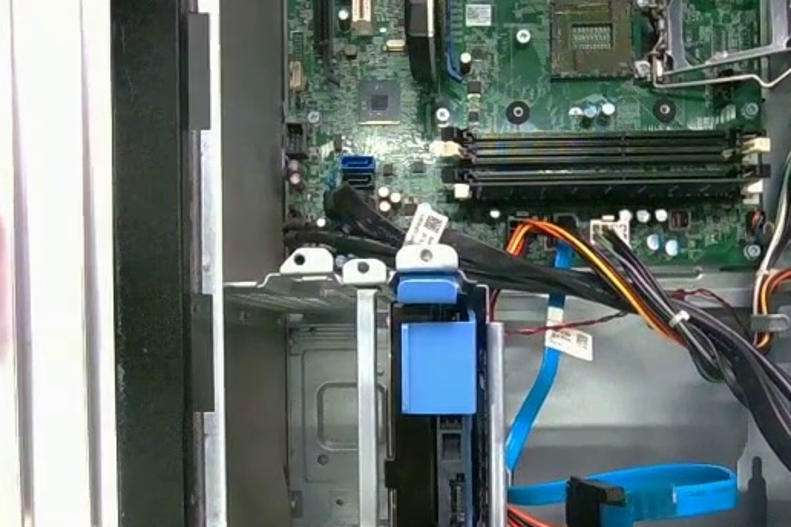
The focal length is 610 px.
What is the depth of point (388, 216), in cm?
31.1
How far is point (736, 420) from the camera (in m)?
0.327
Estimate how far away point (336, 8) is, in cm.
31.1
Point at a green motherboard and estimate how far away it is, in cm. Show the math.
Location: (529, 85)
Edges: (287, 113), (761, 120)
Size in pixels = √((761 - 287)² + (120 - 113)²) = 474 px
Actual size ≈ 24.4 cm
Distance = focal length × actual size / size in pixels = 610 × 24.4 / 474 = 31.4 cm
